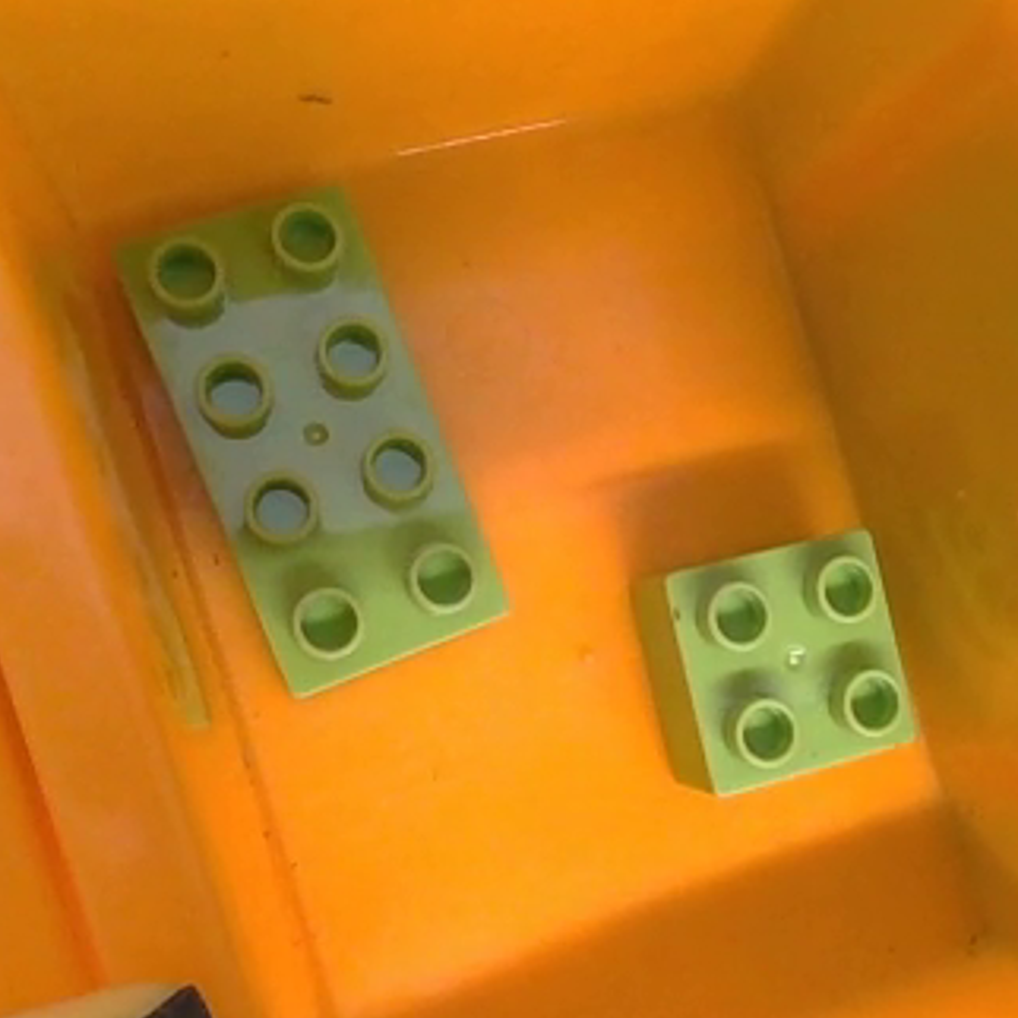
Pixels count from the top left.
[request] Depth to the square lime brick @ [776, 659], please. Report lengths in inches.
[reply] 6.8 inches
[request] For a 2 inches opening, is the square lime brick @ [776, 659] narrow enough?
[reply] yes
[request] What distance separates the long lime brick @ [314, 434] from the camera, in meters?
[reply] 0.164 meters
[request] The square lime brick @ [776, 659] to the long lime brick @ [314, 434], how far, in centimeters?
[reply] 6.9 centimeters
